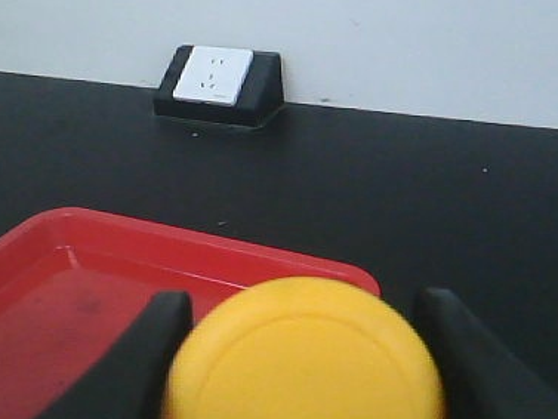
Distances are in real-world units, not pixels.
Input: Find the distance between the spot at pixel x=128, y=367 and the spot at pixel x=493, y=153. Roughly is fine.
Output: Looks like 76 centimetres.
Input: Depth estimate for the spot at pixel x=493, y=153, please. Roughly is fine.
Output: I'd estimate 80 centimetres.
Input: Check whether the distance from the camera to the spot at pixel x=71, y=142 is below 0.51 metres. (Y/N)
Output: N.
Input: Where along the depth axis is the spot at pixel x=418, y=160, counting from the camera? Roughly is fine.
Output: 80 centimetres or so.
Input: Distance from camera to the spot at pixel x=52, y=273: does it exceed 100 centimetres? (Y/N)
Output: N.
